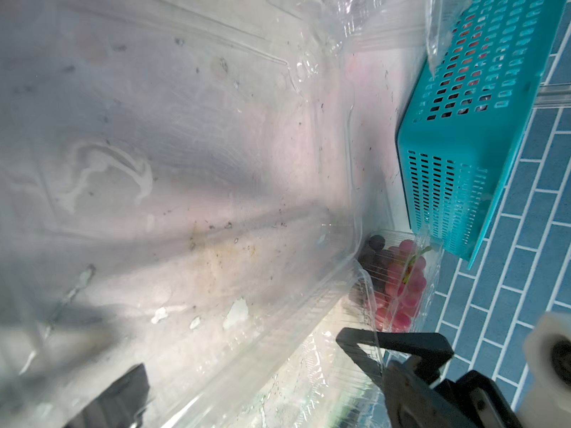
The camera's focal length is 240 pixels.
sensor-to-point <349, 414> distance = 477 millimetres
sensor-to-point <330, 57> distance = 167 millimetres
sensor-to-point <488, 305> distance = 607 millimetres
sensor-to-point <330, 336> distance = 289 millimetres
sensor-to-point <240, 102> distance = 119 millimetres
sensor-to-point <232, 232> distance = 132 millimetres
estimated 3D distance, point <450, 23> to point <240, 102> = 327 millimetres
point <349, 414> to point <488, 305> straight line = 417 millimetres
